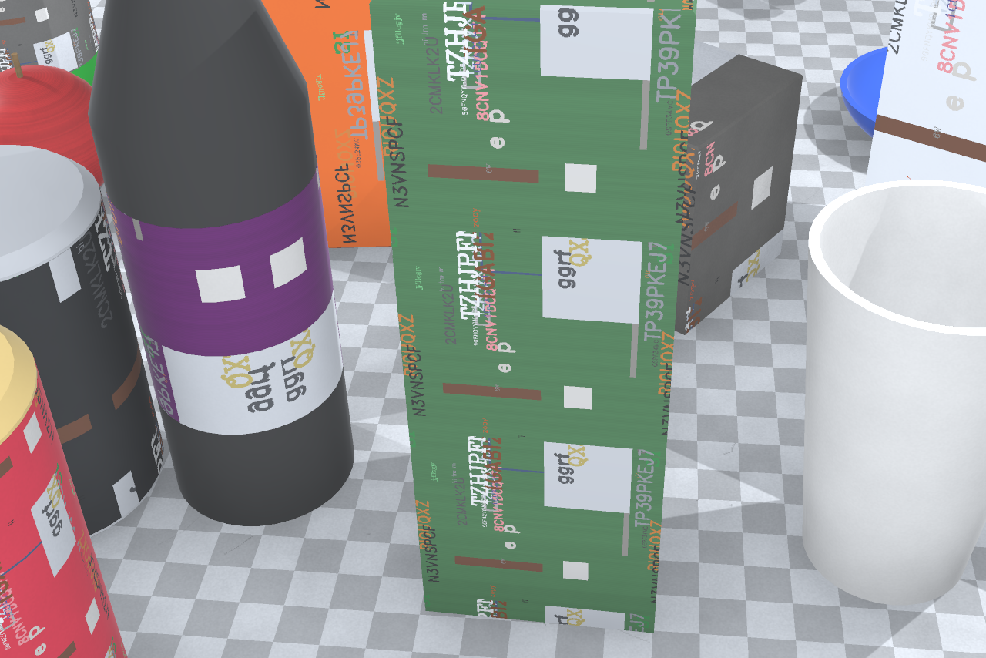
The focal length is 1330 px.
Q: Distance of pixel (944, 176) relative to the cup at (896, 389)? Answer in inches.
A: 6.3 in
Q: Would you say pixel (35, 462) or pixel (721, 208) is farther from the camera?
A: Pixel (721, 208)
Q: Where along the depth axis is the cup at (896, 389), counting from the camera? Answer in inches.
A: 13.4 in
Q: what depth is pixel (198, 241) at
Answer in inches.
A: 14.2 in
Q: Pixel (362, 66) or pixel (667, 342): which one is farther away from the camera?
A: Pixel (362, 66)
